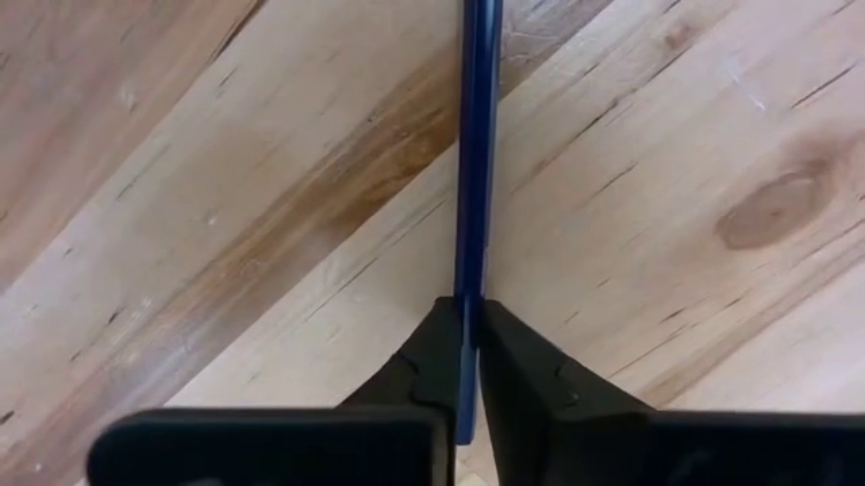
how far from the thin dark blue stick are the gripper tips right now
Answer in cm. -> The fingertips are 6.6 cm from the thin dark blue stick.
